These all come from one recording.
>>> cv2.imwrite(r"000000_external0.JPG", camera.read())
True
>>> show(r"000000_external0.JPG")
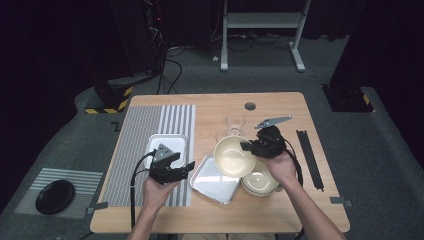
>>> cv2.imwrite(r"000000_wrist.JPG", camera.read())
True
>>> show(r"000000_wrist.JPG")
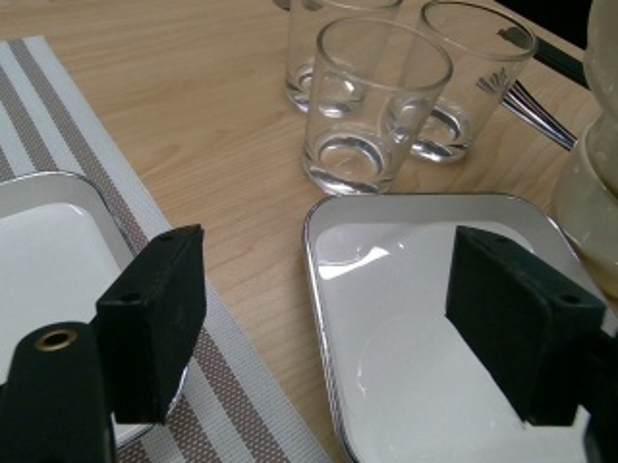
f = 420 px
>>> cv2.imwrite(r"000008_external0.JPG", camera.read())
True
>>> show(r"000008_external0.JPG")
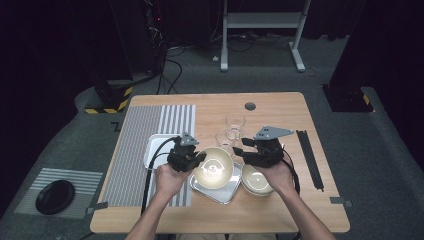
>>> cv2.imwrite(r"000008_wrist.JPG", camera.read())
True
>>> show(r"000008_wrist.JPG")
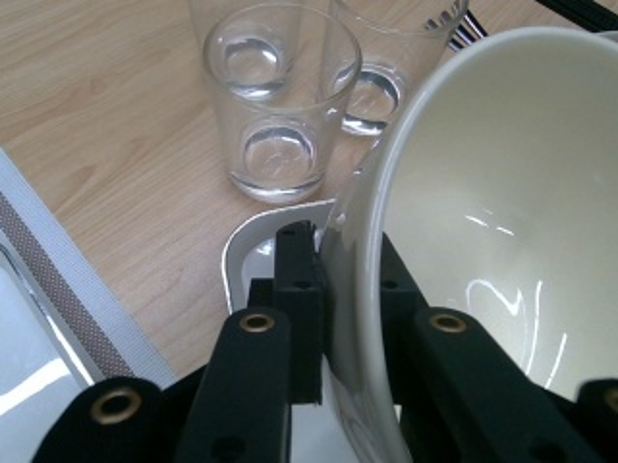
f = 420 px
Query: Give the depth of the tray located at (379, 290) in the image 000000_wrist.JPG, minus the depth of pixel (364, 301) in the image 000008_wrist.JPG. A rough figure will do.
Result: 15 centimetres
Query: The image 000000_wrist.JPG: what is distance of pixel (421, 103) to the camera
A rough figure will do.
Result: around 21 centimetres
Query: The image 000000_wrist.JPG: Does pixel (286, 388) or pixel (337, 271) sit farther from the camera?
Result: pixel (337, 271)
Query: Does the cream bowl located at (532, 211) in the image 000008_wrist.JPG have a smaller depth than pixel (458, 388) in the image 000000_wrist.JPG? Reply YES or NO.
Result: YES
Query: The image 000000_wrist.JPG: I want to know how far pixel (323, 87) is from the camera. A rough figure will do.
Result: around 22 centimetres
